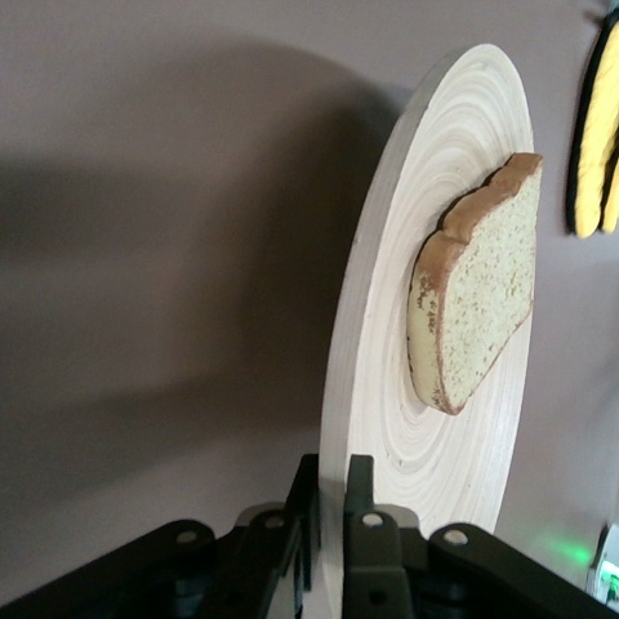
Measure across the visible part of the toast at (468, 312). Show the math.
Real span: about 11.9 cm
Endpoints: (462, 409), (477, 187)
Span in the image = sqrt((477 - 462)^2 + (409 - 187)^2) = 223 px
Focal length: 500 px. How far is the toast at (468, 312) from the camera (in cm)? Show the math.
Depth = focal length * real span / span in the image = 500 * 11.9 / 223 = 26.7 cm
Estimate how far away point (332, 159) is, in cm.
26.2
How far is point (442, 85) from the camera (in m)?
0.188
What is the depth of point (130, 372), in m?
0.195
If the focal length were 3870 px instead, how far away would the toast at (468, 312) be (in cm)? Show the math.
Depth = focal length * real span / span in the image = 3870 * 11.9 / 223 = 206.5 cm
